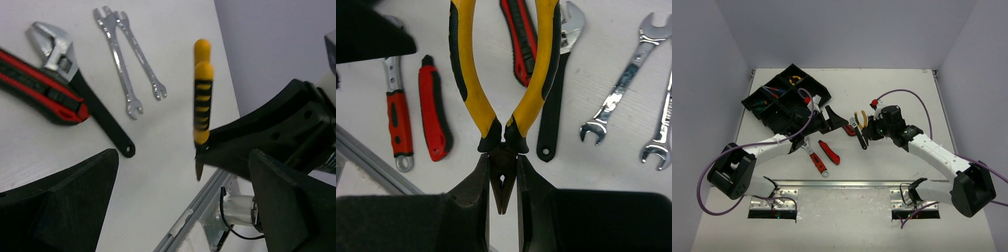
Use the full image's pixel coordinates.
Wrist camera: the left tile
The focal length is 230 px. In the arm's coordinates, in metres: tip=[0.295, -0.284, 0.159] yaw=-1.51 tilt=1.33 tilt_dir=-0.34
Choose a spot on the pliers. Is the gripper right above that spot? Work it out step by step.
Pliers: at (202, 90)
Where the gripper would land: (50, 164)
Gap right in the image ≈ 0.018 m
Gap up in the image ≈ 0.049 m
Image right, in the arm's axes = (cos(yaw), sin(yaw)) = (cos(-1.51), sin(-1.51)) = (0.061, -0.998)
Image up, in the arm's axes = (-sin(yaw), cos(yaw)) = (0.998, 0.061)
Move = gap right × image right + gap up × image up = 0.018 × (0.061, -0.998) + 0.049 × (0.998, 0.061) = (0.050, -0.015) m
Target = tip + move = (0.295, -0.284) + (0.050, -0.015) = (0.345, -0.299) m
Distance to move = √(0.050² + (-0.015)²) = 0.052 m
Lined up (within 0.02 m)? 0.052 ≥ 0.02, so no
